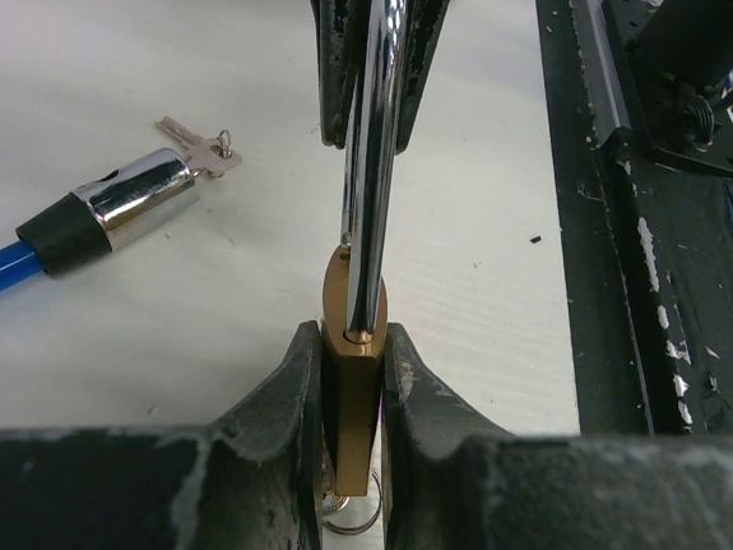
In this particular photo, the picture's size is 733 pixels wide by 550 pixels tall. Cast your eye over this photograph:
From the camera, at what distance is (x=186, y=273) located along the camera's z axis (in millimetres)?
189

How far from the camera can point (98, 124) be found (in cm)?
21.9

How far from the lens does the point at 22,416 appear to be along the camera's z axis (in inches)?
5.90

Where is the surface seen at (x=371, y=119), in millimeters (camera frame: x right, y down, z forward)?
(1, -28, 88)

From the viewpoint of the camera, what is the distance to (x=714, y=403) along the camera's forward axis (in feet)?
0.681

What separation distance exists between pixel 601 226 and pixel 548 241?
62 mm

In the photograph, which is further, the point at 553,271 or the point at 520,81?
the point at 520,81

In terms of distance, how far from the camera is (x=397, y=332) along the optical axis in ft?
0.432

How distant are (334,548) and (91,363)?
98mm

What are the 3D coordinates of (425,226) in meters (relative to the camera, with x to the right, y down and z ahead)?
(0.027, -0.022, 0.229)

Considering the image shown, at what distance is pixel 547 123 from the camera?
297 mm

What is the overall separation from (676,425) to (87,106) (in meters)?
0.290

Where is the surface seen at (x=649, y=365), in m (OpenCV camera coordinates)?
(0.129, 0.041, 0.226)

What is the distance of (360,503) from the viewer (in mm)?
158

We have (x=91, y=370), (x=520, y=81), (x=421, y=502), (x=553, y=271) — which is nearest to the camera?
(x=421, y=502)

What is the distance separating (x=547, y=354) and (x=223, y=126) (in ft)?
0.586

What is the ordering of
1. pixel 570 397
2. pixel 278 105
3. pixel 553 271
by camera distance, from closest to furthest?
pixel 570 397 → pixel 553 271 → pixel 278 105

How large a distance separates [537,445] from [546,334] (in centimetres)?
18.8

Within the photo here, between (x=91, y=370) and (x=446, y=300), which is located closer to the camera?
(x=91, y=370)

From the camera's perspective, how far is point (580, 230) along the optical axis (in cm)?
27.5

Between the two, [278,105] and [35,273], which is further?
[278,105]

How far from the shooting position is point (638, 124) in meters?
0.304
